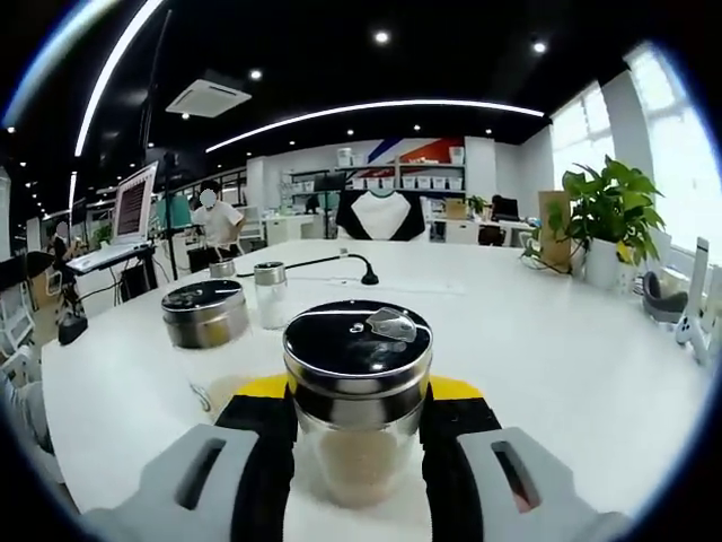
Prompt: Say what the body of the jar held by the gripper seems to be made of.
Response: It seems to be made of clear glass or clear plastic.

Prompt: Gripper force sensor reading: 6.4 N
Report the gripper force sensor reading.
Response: The gripper force sensor reads 6.4 N.

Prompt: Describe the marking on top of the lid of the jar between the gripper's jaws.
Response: The shiny black lid has an irregular greyish patch on it.

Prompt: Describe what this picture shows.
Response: A wide-angle view of a gripper around a glass jar with a shiny dark lid at a white table, with more jars, a leafy plant and an open office beyond.

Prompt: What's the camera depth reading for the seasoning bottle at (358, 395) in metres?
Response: 0.06

